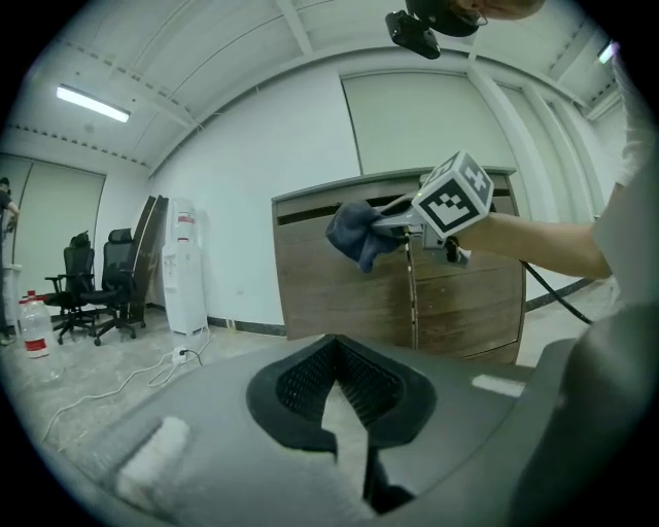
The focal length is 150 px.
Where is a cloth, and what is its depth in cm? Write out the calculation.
Location: (358, 234)
Edges: (337, 209), (381, 253)
Size in the image = √((381 - 337)² + (253 - 209)²) = 62 px
Actual size ≈ 10.9 cm
Distance = focal length · actual size / size in the image = 150 · 10.9 / 62 = 26.4 cm
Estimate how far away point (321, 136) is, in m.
1.011
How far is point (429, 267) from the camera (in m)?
0.355
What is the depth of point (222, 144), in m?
1.306
